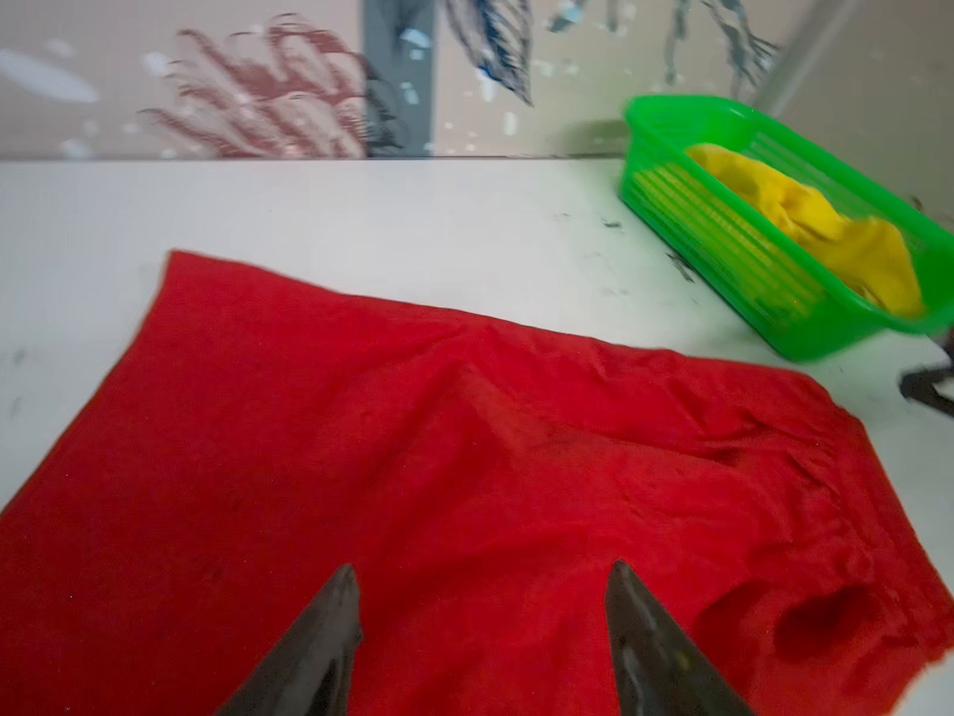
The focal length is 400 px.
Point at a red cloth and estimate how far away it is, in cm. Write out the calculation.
Location: (304, 428)
Opposite edges: (25, 484), (889, 484)
Span in the image = 889 - 25 = 864 px
Actual span ≈ 53.1 cm
Depth = focal length × actual span / span in the image = 400 × 53.1 / 864 = 24.6 cm
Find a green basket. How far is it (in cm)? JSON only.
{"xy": [798, 304], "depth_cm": 37.6}
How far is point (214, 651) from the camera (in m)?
0.188
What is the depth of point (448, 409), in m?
0.287
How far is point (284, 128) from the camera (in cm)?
45.5
